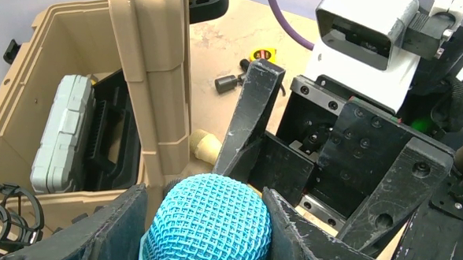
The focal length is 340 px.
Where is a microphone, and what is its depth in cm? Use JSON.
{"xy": [205, 242], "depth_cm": 10.4}
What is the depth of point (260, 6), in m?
0.916
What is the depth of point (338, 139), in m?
0.197
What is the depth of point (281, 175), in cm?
22.5
